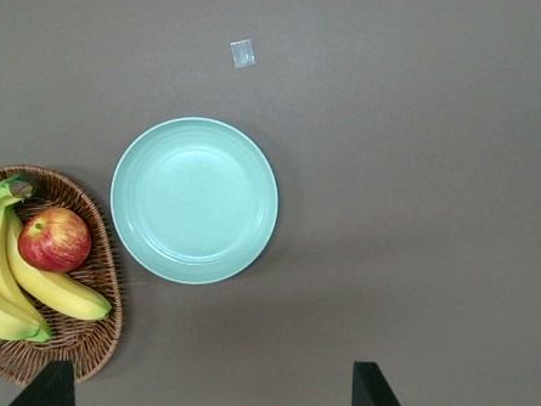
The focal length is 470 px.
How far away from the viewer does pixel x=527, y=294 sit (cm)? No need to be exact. roughly 58 centimeters
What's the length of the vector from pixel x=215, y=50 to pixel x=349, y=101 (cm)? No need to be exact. roughly 17 centimeters
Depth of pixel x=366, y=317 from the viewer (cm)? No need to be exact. roughly 59 centimeters
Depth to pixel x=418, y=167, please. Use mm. roughly 566 millimeters
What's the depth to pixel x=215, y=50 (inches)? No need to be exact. roughly 22 inches
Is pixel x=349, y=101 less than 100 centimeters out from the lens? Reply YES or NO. YES
